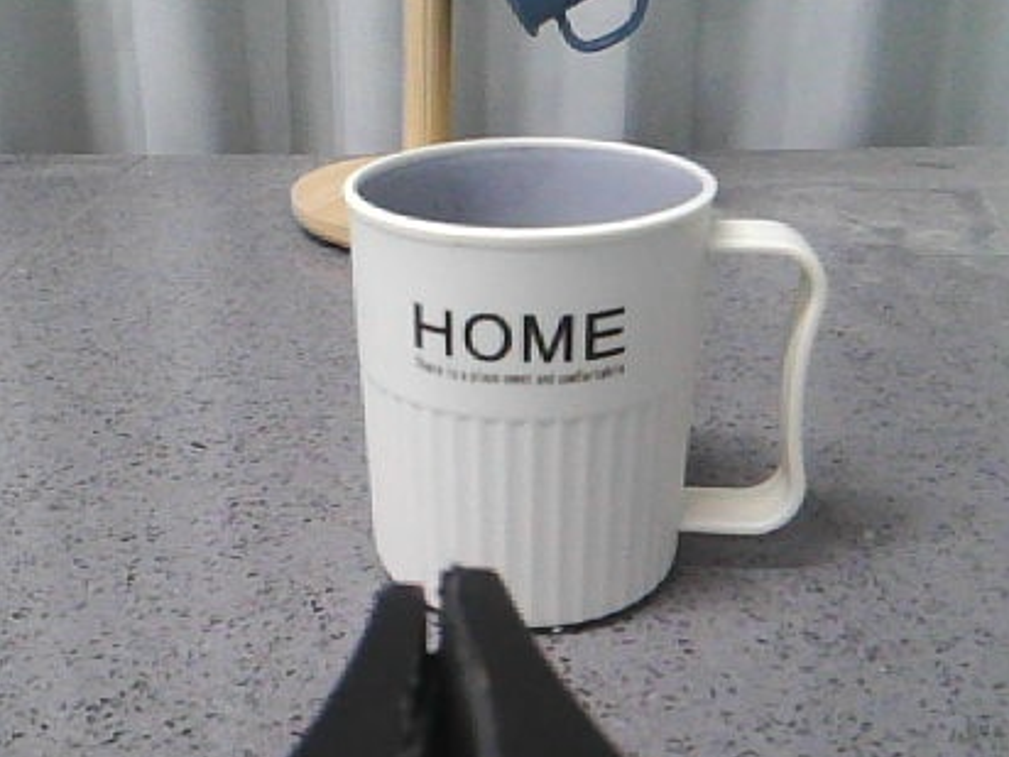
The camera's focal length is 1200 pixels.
> Ignore everything else; how wide is the cup?
a: 31 millimeters b: 99 millimeters c: 17 millimeters d: 55 millimeters
b
> Estimate the distance from the camera to the cup.
a: 128 millimeters b: 240 millimeters
b
